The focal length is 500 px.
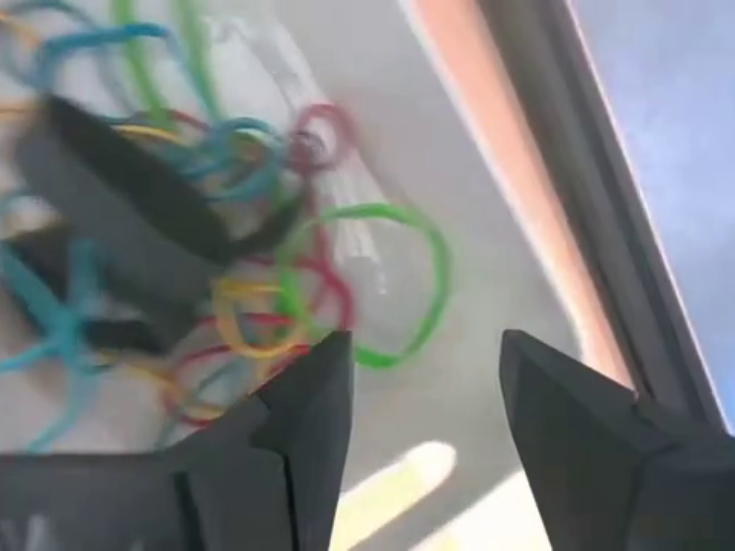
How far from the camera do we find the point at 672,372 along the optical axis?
213 millimetres

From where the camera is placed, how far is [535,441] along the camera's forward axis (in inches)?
3.41

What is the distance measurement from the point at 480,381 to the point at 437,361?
0.069ft

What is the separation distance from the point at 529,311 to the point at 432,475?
0.079 metres

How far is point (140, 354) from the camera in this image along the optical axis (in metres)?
0.162

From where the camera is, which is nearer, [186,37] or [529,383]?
[529,383]

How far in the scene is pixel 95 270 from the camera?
14.8 cm

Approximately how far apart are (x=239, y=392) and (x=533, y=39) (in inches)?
6.96

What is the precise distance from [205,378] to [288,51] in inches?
4.83

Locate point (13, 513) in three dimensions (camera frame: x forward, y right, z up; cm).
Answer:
(3.6, -2.6, -1.7)

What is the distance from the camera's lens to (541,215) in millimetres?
206

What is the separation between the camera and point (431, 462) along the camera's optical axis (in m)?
0.204

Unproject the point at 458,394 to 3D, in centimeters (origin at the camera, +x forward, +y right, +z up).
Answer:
(20.4, 3.7, -4.9)

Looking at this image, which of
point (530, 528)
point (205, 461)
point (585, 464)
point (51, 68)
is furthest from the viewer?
point (530, 528)

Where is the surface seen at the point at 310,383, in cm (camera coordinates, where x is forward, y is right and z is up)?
(7.6, -0.9, -1.7)

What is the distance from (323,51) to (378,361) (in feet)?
0.378

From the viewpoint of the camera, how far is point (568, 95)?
19.6 cm

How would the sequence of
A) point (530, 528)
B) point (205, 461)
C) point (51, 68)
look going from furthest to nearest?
point (530, 528) → point (51, 68) → point (205, 461)

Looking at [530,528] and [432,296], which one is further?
[530,528]

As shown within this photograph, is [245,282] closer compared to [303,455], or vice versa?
[303,455]

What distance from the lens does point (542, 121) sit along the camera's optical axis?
0.201 meters

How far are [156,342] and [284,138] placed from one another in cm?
8.3

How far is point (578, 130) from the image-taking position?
19.6 cm
